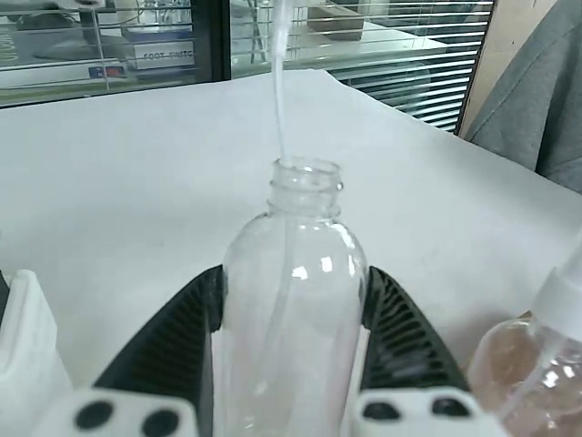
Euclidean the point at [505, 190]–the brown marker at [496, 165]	no brown marker in this image
